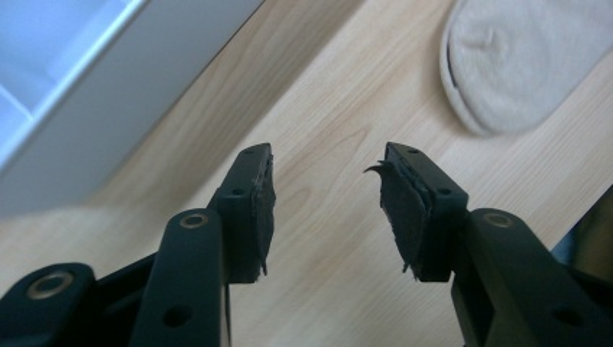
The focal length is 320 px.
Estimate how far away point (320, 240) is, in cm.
18.2
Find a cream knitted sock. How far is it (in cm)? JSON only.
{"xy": [524, 46], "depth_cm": 18.0}
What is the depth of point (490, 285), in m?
0.062
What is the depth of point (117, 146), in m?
0.168
